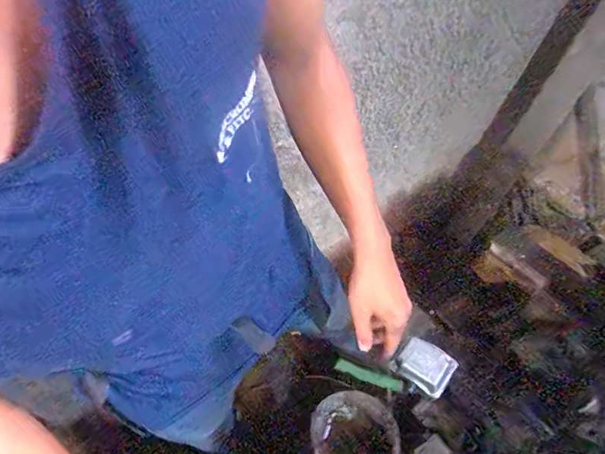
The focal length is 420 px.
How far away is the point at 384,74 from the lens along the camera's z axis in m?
0.98

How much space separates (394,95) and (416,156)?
339 millimetres

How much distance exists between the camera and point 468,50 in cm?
107.8

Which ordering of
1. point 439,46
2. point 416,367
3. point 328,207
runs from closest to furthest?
point 416,367 < point 328,207 < point 439,46

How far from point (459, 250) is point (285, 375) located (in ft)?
1.53

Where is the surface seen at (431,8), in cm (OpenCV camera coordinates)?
(27.6, -46.6, 90.6)

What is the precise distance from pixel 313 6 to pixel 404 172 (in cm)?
104.9

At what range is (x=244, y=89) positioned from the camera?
238mm

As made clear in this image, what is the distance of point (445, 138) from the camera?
1.34 meters

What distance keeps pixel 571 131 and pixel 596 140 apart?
8.8 cm

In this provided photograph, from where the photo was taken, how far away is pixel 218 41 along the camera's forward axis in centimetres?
22.2

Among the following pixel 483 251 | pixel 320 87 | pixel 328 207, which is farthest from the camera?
pixel 483 251

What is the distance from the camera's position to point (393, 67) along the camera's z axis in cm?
97.1

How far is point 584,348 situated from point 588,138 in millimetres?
1124

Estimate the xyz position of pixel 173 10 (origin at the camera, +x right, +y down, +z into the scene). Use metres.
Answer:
(-0.064, -0.107, 0.209)

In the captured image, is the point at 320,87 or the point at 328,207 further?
the point at 328,207

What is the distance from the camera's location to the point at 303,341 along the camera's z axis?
641mm

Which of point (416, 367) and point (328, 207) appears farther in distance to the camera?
point (328, 207)

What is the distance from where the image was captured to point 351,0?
79.3cm

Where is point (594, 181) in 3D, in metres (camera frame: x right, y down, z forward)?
(1.026, -0.158, 1.483)

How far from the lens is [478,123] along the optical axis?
4.688 ft

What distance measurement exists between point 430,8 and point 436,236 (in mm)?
488

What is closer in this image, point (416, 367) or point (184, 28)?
point (184, 28)
